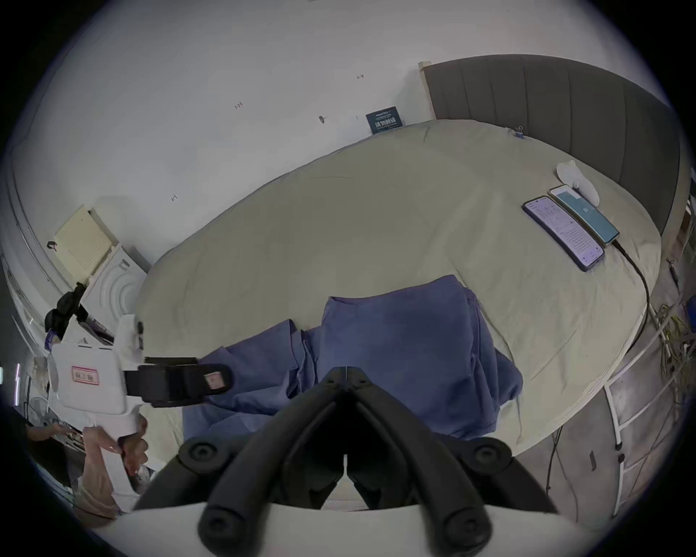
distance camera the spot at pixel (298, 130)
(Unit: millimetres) around 853 millimetres
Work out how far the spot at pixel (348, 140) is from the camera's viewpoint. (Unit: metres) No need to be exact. around 0.93 metres
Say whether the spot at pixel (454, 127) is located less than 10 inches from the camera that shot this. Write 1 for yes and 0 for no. 0
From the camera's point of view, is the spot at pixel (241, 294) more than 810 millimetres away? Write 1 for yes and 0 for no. 0
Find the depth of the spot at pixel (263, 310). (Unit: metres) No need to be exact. around 0.33 metres
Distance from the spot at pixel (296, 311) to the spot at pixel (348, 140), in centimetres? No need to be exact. around 101 centimetres
